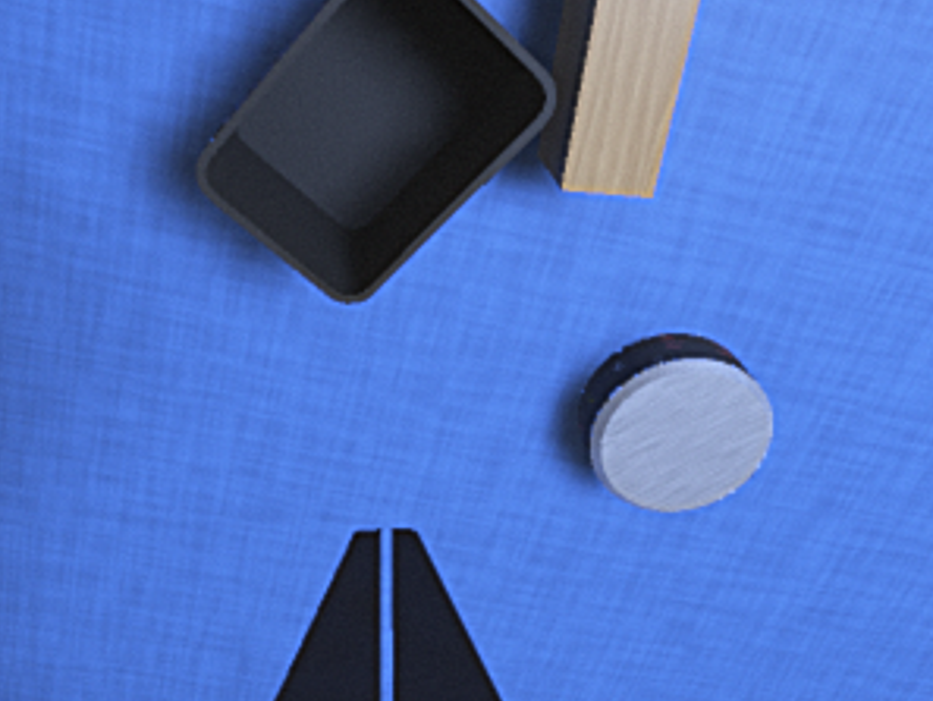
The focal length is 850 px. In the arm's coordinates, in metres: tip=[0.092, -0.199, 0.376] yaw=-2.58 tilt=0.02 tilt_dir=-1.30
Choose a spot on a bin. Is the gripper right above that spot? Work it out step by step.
Bin: at (375, 124)
Going straight down, the gripper lands at: (376, 91)
Gap right in the picture ≈ 0.000 m
Gap up in the picture ≈ -0.014 m
Picture right, in the arm's axes = (cos(yaw), sin(yaw)) = (cos(-2.58), sin(-2.58)) = (-0.846, -0.533)
Picture up, in the arm's axes = (-sin(yaw), cos(yaw)) = (0.533, -0.846)
Move = gap right * picture right + gap up * picture up = 0.000 * (-0.846, -0.533) + (-0.014) * (0.533, -0.846) = (-0.007, 0.012) m
New position = tip + move = (0.092, -0.199) + (-0.007, 0.012) = (0.085, -0.187) m
Length of the move = sqrt((-0.007)^2 + 0.012^2) = 0.014 m
Lined up (within 0.02 m)? 0.014 < 0.02, so yes
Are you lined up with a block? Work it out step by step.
Block: at (623, 42)
Going straight down, the gripper lands at: (376, 91)
Gap right in the picture ≈ 0.088 m
Gap up in the picture ≈ 0.025 m
Picture right, in the arm's axes = (cos(yaw), sin(yaw)) = (cos(-2.58), sin(-2.58)) = (-0.846, -0.533)
Picture up, in the arm's axes = (-sin(yaw), cos(yaw)) = (0.533, -0.846)
Move = gap right * picture right + gap up * picture up = 0.088 * (-0.846, -0.533) + 0.025 * (0.533, -0.846) = (-0.061, -0.068) m
New position = tip + move = (0.092, -0.199) + (-0.061, -0.068) = (0.031, -0.267) m
Length of the move = sqrt((-0.061)^2 + (-0.068)^2) = 0.091 m
Lined up (within 0.02 m)? 0.091 >= 0.02, so no
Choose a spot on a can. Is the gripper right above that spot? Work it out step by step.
Can: at (673, 422)
Going straight down, the gripper lands at: (376, 91)
Gap right in the picture ≈ 0.134 m
Gap up in the picture ≈ -0.146 m
Picture right, in the arm's axes = (cos(yaw), sin(yaw)) = (cos(-2.58), sin(-2.58)) = (-0.846, -0.533)
Picture up, in the arm's axes = (-sin(yaw), cos(yaw)) = (0.533, -0.846)
Move = gap right * picture right + gap up * picture up = 0.134 * (-0.846, -0.533) + (-0.146) * (0.533, -0.846) = (-0.191, 0.052) m
New position = tip + move = (0.092, -0.199) + (-0.191, 0.052) = (-0.099, -0.147) m
Length of the move = sqrt((-0.191)^2 + 0.052^2) = 0.198 m
Lined up (within 0.02 m)? 0.198 >= 0.02, so no
